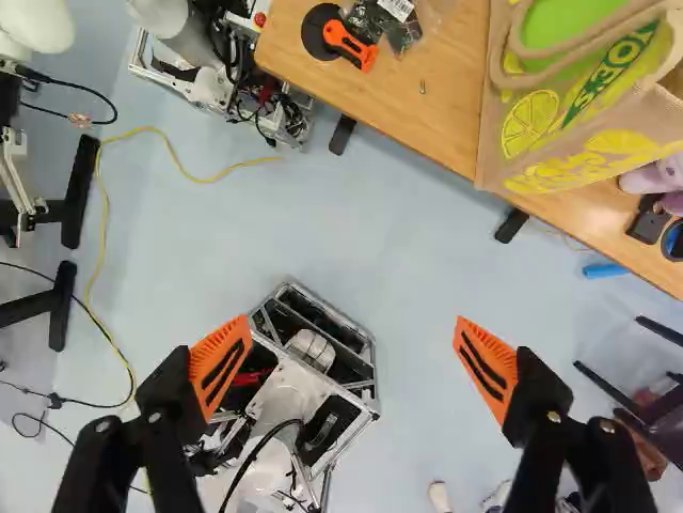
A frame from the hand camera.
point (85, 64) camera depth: 1.121 m.
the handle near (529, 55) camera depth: 0.363 m.
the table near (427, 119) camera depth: 0.484 m.
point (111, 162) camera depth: 1.216 m.
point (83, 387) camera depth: 1.519 m.
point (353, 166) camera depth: 1.165 m.
